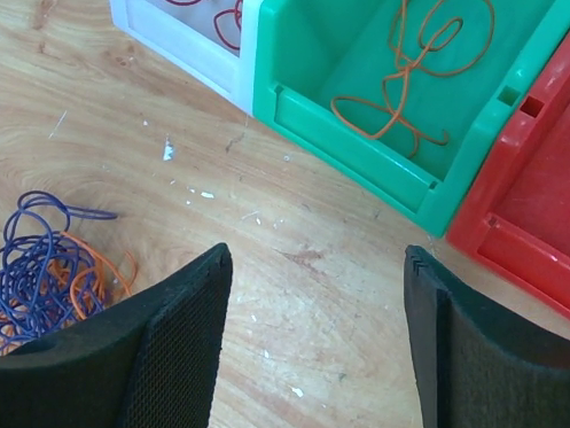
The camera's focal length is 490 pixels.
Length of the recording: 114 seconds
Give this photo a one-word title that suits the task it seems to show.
Sorting
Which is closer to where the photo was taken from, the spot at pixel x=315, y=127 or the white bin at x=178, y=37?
The spot at pixel x=315, y=127
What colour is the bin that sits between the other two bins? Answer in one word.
Green
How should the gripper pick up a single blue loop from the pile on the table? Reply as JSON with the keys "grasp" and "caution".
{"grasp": "pinch a blue loop that sticks out from the edge of the pile", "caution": "lift slowly, because the strands are tangled and others may come along"}
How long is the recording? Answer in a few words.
114 seconds
